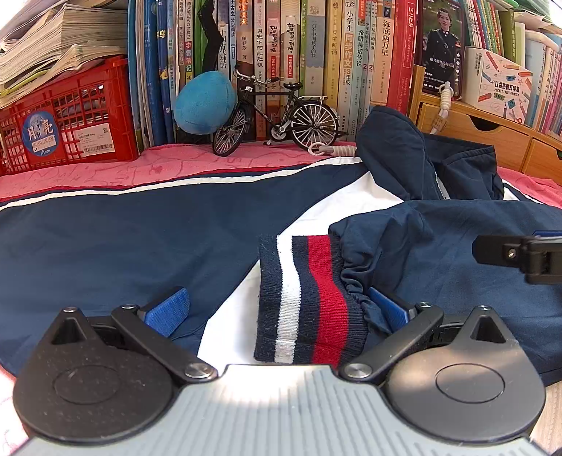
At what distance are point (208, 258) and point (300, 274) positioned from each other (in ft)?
0.19

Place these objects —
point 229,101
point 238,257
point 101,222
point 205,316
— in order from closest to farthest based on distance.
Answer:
point 205,316
point 238,257
point 101,222
point 229,101

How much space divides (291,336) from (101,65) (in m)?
0.34

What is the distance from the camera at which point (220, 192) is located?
0.21 meters

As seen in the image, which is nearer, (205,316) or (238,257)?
(205,316)

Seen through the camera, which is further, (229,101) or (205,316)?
(229,101)

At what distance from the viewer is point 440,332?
8.2cm

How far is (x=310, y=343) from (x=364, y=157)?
0.18m

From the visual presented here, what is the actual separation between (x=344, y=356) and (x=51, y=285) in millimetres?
193

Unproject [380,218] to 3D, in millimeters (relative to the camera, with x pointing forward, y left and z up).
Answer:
(152, -58, 6)

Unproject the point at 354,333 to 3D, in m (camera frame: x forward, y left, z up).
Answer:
(0.104, -0.030, -0.044)

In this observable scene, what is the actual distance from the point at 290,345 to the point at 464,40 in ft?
1.48

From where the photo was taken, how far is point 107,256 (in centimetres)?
16.0

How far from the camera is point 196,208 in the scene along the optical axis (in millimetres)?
187

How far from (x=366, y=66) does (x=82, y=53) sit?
33.1cm

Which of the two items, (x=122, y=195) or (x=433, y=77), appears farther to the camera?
(x=433, y=77)

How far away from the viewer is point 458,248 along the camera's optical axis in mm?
160

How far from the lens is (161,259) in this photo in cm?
15.5

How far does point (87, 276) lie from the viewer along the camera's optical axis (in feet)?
0.48

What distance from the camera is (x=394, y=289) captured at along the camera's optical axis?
146 mm

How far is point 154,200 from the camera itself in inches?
7.96

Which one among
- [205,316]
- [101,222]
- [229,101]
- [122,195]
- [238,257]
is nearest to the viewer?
[205,316]

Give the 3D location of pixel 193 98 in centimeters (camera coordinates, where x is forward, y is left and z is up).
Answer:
(25.4, 9.2, 13.6)
